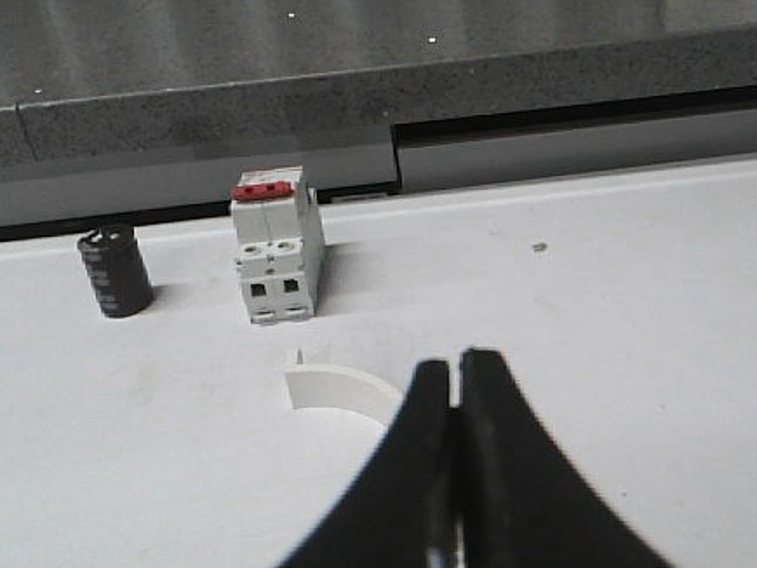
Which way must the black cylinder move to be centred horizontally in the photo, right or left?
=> Right.
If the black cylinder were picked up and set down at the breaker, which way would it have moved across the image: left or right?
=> Right.
